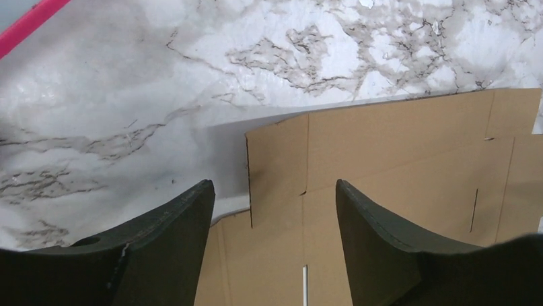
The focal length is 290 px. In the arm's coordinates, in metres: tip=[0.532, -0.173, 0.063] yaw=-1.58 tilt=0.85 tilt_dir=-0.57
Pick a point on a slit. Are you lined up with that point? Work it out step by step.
Slit: pixel (476, 189)
Where the gripper would land, going straight down: (242, 169)
Error right in the image ≈ 0.306 m
Error up in the image ≈ -0.066 m
Image right, in the arm's axes = (cos(yaw), sin(yaw)) = (cos(-1.58), sin(-1.58)) = (-0.009, -1.000)
Image up, in the arm's axes = (-sin(yaw), cos(yaw)) = (1.000, -0.009)
Move = error right × image right + error up × image up = 0.306 × (-0.009, -1.000) + (-0.066) × (1.000, -0.009) = (-0.069, -0.305) m
Goal = tip + move = (0.532, -0.173) + (-0.069, -0.305) = (0.463, -0.478) m
Length of the move = √((-0.069)² + (-0.305)²) = 0.313 m
Lined up (within 0.02 m)? 0.313 ≥ 0.02, so no
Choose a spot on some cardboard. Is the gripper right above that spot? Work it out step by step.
Cardboard: pixel (443, 156)
Where the gripper would land, going straight down: (242, 169)
Error right in the image ≈ 0.220 m
Error up in the image ≈ -0.015 m (measured in the arm's xy plane; from this camera angle, the point appears above the landing spot)
Image right, in the arm's axes = (cos(yaw), sin(yaw)) = (cos(-1.58), sin(-1.58)) = (-0.009, -1.000)
Image up, in the arm's axes = (-sin(yaw), cos(yaw)) = (1.000, -0.009)
Move = error right × image right + error up × image up = 0.220 × (-0.009, -1.000) + (-0.015) × (1.000, -0.009) = (-0.017, -0.220) m
Goal = tip + move = (0.532, -0.173) + (-0.017, -0.220) = (0.515, -0.393) m
Length of the move = √((-0.017)² + (-0.220)²) = 0.221 m
Lined up (within 0.02 m)? 0.221 ≥ 0.02, so no
